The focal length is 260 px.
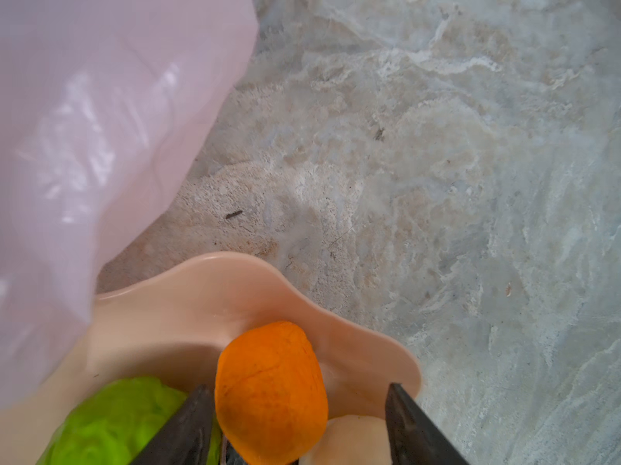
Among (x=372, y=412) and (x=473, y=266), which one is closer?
(x=372, y=412)

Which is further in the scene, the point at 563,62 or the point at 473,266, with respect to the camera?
the point at 563,62

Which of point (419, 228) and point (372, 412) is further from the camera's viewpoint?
point (419, 228)

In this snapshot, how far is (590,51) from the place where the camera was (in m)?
0.277

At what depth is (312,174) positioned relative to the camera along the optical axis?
18.6 centimetres

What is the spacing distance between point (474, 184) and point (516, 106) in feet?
0.261

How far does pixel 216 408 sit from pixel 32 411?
3.47 inches

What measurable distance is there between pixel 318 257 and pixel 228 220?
2.60 inches

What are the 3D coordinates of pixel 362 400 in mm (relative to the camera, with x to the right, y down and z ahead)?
(29, 89, 145)

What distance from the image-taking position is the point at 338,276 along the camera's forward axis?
191 mm

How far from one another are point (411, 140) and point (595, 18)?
23.8 centimetres

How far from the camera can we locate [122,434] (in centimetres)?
9.3

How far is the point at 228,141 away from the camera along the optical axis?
169mm

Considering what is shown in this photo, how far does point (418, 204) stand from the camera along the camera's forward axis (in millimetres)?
214

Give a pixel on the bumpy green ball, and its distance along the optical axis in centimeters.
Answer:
(119, 418), 9.7 centimeters

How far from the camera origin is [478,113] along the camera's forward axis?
0.235m

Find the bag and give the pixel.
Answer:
[37,161]

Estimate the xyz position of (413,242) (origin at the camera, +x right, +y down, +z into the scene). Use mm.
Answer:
(82, 9, 212)

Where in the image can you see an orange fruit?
(271, 395)

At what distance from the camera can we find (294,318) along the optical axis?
0.131 meters
